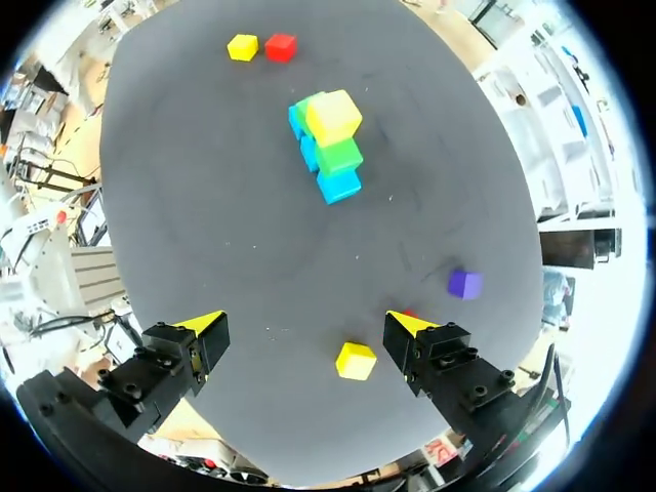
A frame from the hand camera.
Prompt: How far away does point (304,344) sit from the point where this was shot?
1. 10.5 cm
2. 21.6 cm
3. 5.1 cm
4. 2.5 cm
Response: 2. 21.6 cm

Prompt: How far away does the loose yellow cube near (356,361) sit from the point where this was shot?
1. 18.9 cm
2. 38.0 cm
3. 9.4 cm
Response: 1. 18.9 cm

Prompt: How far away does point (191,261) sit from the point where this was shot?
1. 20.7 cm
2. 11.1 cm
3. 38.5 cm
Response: 1. 20.7 cm

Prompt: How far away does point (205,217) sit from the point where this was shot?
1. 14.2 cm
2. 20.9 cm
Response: 2. 20.9 cm

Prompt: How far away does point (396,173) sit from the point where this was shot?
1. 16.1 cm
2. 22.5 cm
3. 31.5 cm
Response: 2. 22.5 cm

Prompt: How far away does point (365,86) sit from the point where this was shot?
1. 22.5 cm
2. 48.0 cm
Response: 1. 22.5 cm

